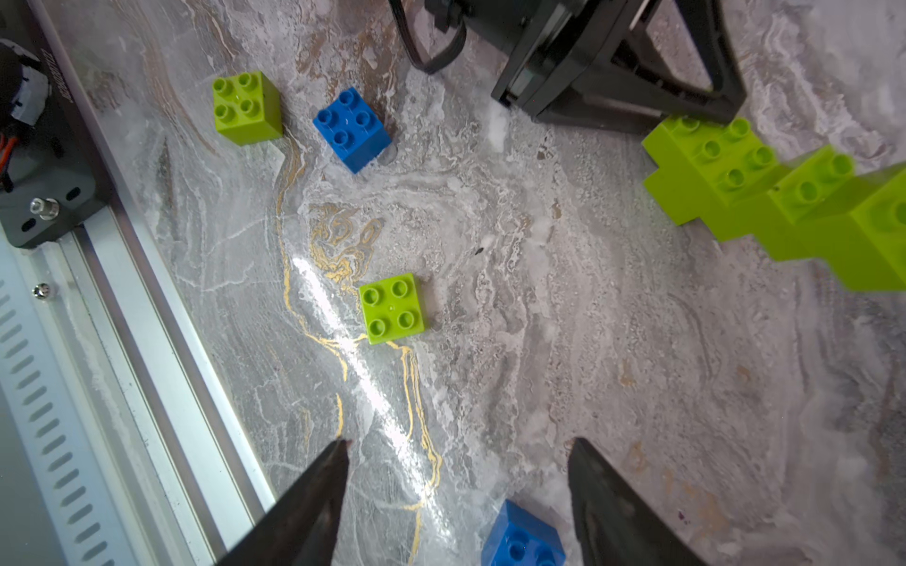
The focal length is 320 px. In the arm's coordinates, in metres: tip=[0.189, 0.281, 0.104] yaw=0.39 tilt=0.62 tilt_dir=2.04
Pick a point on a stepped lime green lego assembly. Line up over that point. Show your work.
Stepped lime green lego assembly: pixel (813, 211)
Spot straight below the gripper: (463, 396)
Gap right in the image ≈ 0.140 m
Gap up in the image ≈ 0.080 m
Image right, in the arm's axes = (cos(yaw), sin(yaw)) = (cos(0.39), sin(0.39)) = (0.925, 0.380)
Image up, in the arm's axes = (-sin(yaw), cos(yaw)) = (-0.380, 0.925)
Move = gap right · image right + gap up · image up = 0.140 · (0.925, 0.380) + 0.080 · (-0.380, 0.925) = (0.099, 0.127) m
New position = tip + move = (0.189, 0.281) + (0.099, 0.127) = (0.288, 0.408) m
Length of the move = √(0.099² + 0.127²) = 0.161 m
Lined up already (within 0.02 m)? 0.161 ≥ 0.02, so no
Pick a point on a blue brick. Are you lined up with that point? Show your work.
Blue brick: pixel (347, 122)
Spot straight below the gripper: (463, 396)
Gap right in the image ≈ -0.068 m
Gap up in the image ≈ 0.149 m
Image right, in the arm's axes = (cos(yaw), sin(yaw)) = (cos(0.39), sin(0.39)) = (0.925, 0.380)
Image up, in the arm's axes = (-sin(yaw), cos(yaw)) = (-0.380, 0.925)
Move = gap right · image right + gap up · image up = -0.068 · (0.925, 0.380) + 0.149 · (-0.380, 0.925) = (-0.120, 0.112) m
New position = tip + move = (0.189, 0.281) + (-0.120, 0.112) = (0.069, 0.393) m
Length of the move = √((-0.120)² + 0.112²) = 0.164 m
Lined up (within 0.02 m)? 0.164 ≥ 0.02, so no
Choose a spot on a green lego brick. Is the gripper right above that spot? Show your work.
Green lego brick: pixel (247, 97)
Spot straight below the gripper: (463, 396)
Gap right in the image ≈ -0.132 m
Gap up in the image ≈ 0.167 m
Image right, in the arm's axes = (cos(yaw), sin(yaw)) = (cos(0.39), sin(0.39)) = (0.925, 0.380)
Image up, in the arm's axes = (-sin(yaw), cos(yaw)) = (-0.380, 0.925)
Move = gap right · image right + gap up · image up = -0.132 · (0.925, 0.380) + 0.167 · (-0.380, 0.925) = (-0.186, 0.104) m
New position = tip + move = (0.189, 0.281) + (-0.186, 0.104) = (0.003, 0.385) m
Length of the move = √((-0.186)² + 0.104²) = 0.213 m
Lined up (within 0.02 m)? 0.213 ≥ 0.02, so no
